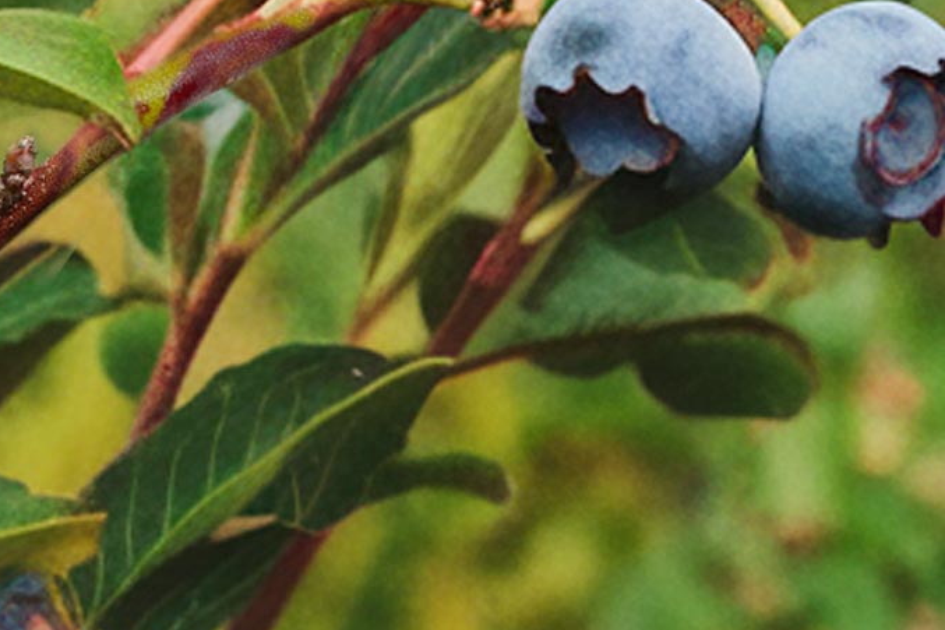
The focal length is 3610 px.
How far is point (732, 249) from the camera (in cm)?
26.7
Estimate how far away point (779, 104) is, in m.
0.214
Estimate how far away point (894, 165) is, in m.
0.213
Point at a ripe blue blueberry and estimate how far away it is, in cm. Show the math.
Position in the image: (640, 83)
Opposite edges: (528, 44), (754, 127)
Span in the image = √((754 − 528)² + (127 − 44)²) = 241 px
Real span ≈ 1.4 cm
Depth = focal length × real span / span in the image = 3610 × 1.4 / 241 = 21.0 cm
